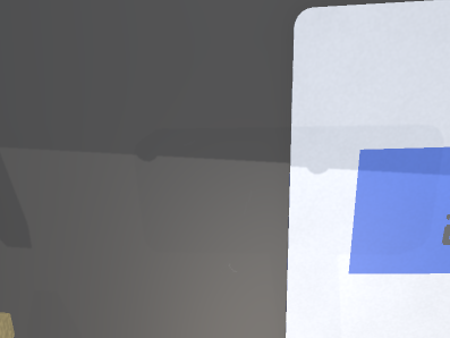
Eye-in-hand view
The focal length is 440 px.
Relative to the gripper, the card @ (407, 191) is on the right.
To line up on the card @ (407, 191), the camera view shows the gripper should go up.
The fingertips would draw level with the card @ (407, 191) after a forward move of 1.6 centimetres.
